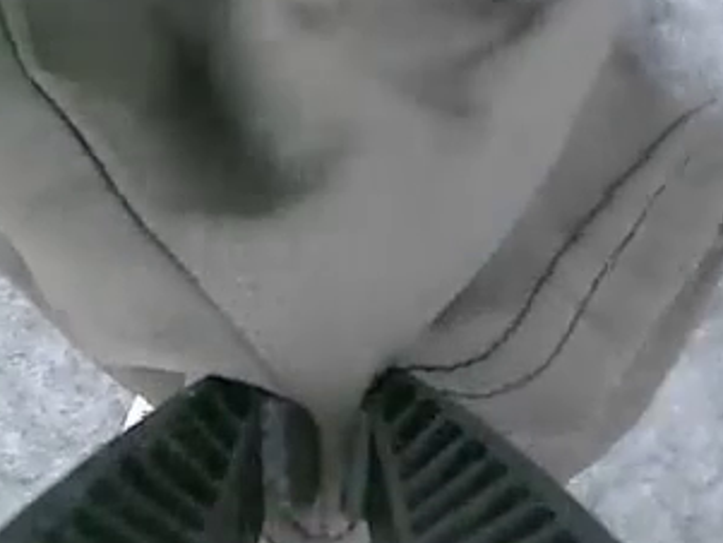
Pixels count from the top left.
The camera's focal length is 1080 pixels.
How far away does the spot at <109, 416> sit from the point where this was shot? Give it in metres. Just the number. 0.260
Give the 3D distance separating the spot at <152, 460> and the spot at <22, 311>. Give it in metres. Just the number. 0.150
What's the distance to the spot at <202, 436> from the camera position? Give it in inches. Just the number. 4.6
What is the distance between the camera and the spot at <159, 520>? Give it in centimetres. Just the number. 10.0
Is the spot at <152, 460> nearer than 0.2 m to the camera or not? Yes
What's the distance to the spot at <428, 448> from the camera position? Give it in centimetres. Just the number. 11.7
